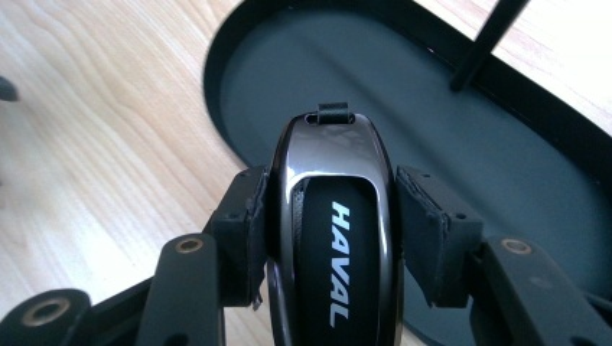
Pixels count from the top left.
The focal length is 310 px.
In this picture, how far from the camera is pixel (124, 150)?
=> Close to 9.6 inches.
Camera-to-pixel (433, 286) range?
=> 2.8 inches, roughly.
In terms of depth, which comes first from the camera: pixel (445, 156) or pixel (277, 231)?
=> Pixel (277, 231), by the look of it.
how far between pixel (277, 231) and pixel (445, 156)
=> Best guess: 6.3 inches.
Pixel (533, 238) vs pixel (350, 150): is the first one nearer the camera?
=> no
From where this photo was taken, how far away is pixel (453, 202)?
=> Close to 2.9 inches.
How far would I have to move to get from pixel (533, 238) to pixel (350, 150) in a straight line?
=> ~6.5 inches
